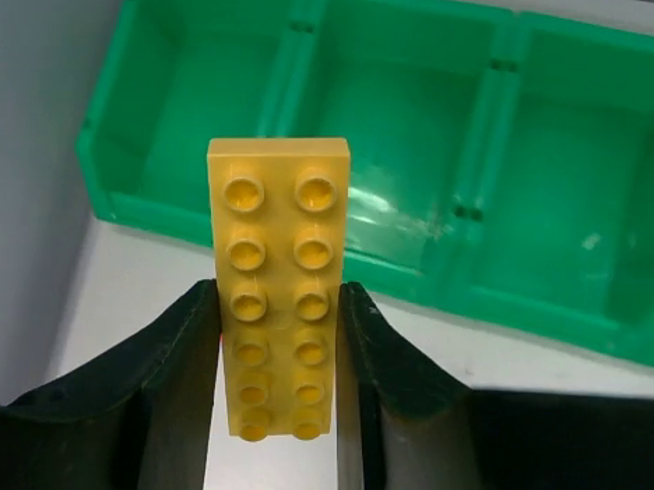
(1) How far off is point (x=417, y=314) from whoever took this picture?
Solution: From where the picture was taken, point (x=417, y=314) is about 386 millimeters away.
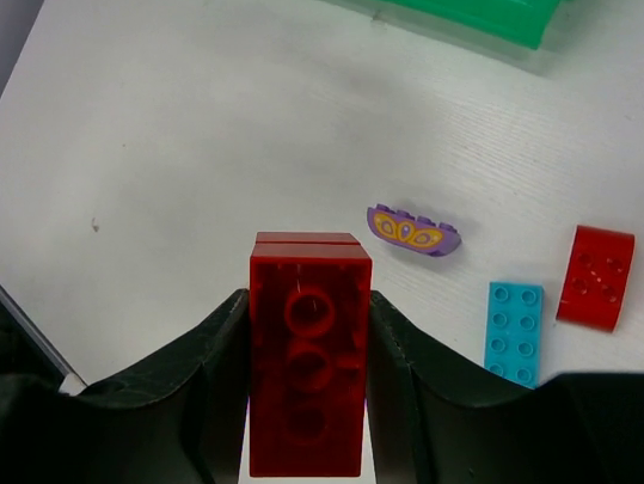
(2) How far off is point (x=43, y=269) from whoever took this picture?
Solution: From where the picture was taken, point (x=43, y=269) is about 530 millimeters away.
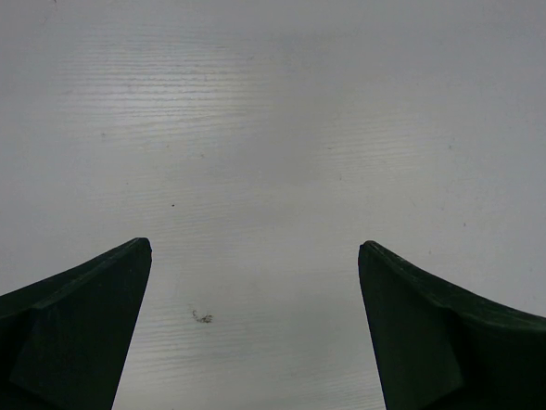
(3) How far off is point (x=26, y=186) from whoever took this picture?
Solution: From where the picture was taken, point (x=26, y=186) is about 266 millimeters away.
